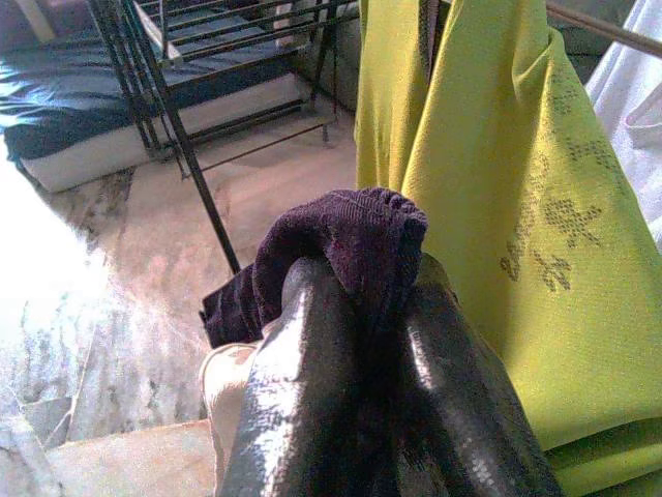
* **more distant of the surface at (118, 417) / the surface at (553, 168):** The surface at (118, 417)
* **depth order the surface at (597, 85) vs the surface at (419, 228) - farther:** The surface at (597, 85)
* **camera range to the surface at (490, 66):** 171 mm
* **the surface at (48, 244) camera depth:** 1069 mm
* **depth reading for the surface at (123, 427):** 785 mm
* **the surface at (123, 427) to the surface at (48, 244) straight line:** 563 mm
